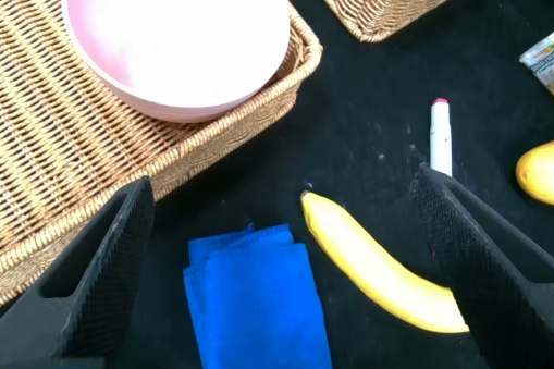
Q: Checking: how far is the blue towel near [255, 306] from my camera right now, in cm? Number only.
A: 23.5
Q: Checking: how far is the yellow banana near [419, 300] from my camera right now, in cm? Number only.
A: 26.6
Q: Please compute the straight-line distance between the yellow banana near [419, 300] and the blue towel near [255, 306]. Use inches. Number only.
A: 5.1
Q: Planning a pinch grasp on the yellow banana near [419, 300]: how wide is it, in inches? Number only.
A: 1.4
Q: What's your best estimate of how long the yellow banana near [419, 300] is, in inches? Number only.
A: 6.0
